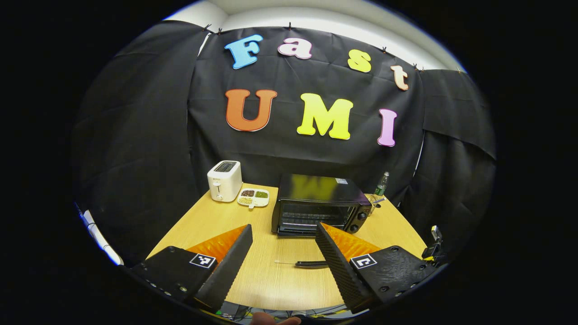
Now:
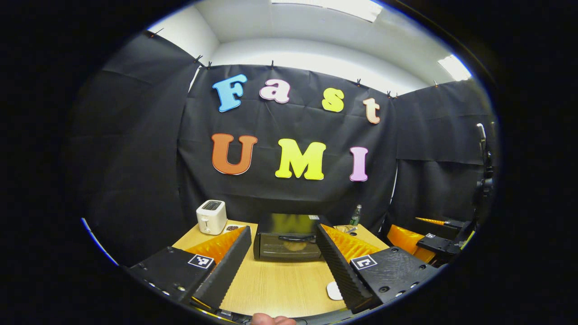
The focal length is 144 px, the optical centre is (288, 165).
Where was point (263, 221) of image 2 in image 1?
[283, 184]
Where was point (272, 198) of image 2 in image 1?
[292, 159]
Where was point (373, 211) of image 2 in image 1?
[397, 181]
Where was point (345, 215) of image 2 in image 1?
[370, 182]
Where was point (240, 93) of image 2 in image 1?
[256, 50]
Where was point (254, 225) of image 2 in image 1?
[274, 189]
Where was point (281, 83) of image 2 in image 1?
[301, 41]
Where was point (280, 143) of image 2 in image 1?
[302, 97]
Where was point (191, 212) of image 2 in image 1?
[203, 176]
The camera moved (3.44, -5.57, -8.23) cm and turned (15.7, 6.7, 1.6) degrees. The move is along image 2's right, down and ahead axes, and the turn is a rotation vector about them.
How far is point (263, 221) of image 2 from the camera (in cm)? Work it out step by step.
Match in image 1: (283, 184)
Lens distortion: too large to triangulate
Depth ≈ 54.1 cm
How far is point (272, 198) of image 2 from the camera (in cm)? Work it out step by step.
Match in image 1: (292, 159)
Lens distortion: small
Corrected for the turn = (292, 159) rotated by (-15.7, -6.7, -1.6) degrees = (275, 199)
Disparity in x = 275 − 272 = 3 px, too small to triangulate
Depth ≈ 90.7 cm
